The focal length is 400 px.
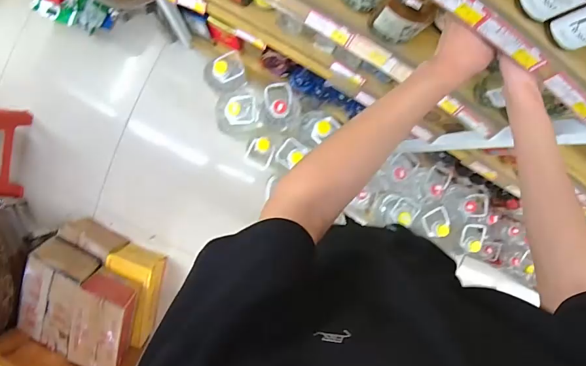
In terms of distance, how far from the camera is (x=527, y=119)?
42.2cm

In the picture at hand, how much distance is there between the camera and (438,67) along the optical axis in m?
0.46

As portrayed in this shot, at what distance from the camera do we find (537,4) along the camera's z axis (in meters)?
0.34

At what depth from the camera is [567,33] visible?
345mm

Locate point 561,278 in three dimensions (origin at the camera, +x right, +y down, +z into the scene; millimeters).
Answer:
(299, 112, 372)

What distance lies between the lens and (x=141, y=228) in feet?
5.14

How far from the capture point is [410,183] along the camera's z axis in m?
1.36

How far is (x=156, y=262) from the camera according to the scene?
1408mm

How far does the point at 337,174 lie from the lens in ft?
1.41

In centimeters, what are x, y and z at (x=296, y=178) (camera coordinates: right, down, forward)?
(0.3, -0.5, 42.4)

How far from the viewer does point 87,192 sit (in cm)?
154.4
